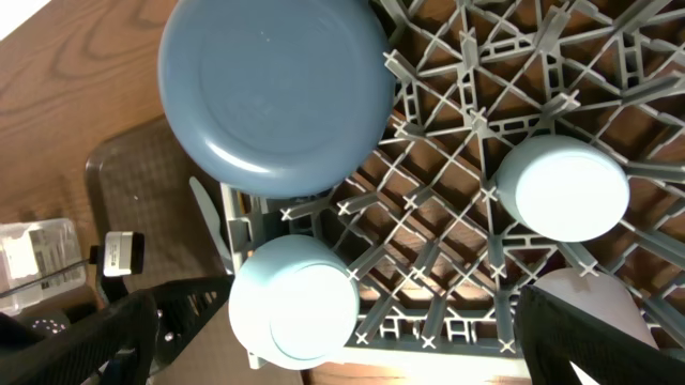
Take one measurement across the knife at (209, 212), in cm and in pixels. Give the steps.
Real size ~ 12.3 cm
Opposite edges: (194, 177), (232, 265)
Apparent size = sqrt((232 - 194)**2 + (265 - 177)**2) = 96 px
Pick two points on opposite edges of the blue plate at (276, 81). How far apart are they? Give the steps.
Real size ~ 17.1 cm
Opposite edges: (162, 98), (392, 98)
Apparent size = 392 - 162 = 230 px
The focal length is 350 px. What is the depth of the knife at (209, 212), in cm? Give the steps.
Distance = focal length * real size / apparent size = 350 * 12.3 / 96 = 44.8 cm
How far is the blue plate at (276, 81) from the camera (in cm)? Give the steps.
Distance = focal length * real size / apparent size = 350 * 17.1 / 230 = 26.0 cm
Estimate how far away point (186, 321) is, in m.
0.31
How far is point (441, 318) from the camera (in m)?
0.32
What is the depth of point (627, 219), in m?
0.27
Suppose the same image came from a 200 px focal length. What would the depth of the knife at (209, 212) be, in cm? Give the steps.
Distance = focal length * real size / apparent size = 200 * 12.3 / 96 = 25.6 cm
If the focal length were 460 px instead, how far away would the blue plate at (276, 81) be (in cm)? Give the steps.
Distance = focal length * real size / apparent size = 460 * 17.1 / 230 = 34.2 cm
